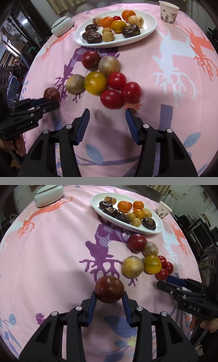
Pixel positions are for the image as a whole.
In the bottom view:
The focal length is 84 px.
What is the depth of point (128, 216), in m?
0.193
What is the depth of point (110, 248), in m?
0.168
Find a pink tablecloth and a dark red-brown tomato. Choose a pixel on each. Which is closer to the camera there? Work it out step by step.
Pink tablecloth: at (54, 250), depth ≈ 13.9 cm
Dark red-brown tomato: at (109, 289), depth ≈ 9.7 cm
Comparison: 9.7 < 13.9
Closer: dark red-brown tomato
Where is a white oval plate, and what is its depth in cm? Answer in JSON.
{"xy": [159, 225], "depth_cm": 22.2}
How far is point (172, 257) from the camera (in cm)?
21.4
